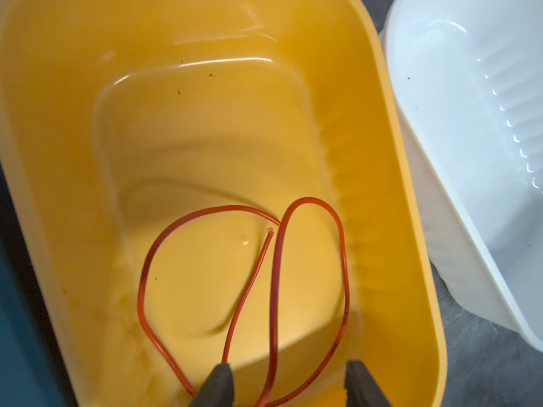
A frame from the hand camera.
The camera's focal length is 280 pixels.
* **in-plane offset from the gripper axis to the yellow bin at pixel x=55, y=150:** 99mm to the left, then 59mm up
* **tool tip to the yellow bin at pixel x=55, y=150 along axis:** 62mm
